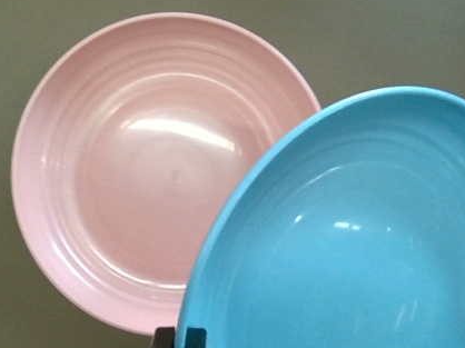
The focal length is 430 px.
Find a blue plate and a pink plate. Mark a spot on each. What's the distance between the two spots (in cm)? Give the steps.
Blue plate: at (369, 279), depth ≈ 17.5 cm
Pink plate: at (147, 123), depth ≈ 29.3 cm
Difference across the image ≈ 13.7 cm
Depth difference = 29.3 − 17.5 = 11.8 cm
Straight-line distance = √(difference across the image² + depth difference²) = √(13.7² + 11.8²) = 18.1 cm
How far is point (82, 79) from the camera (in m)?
0.28
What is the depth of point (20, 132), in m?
0.27
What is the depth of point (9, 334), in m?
0.31
